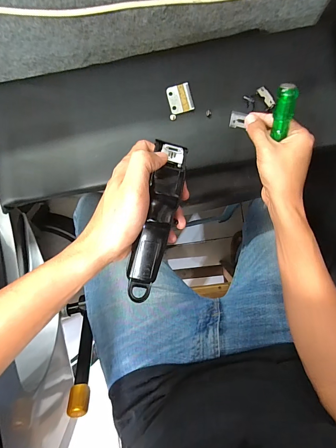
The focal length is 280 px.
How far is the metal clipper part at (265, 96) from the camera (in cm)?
45.2
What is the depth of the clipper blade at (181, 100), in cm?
46.0
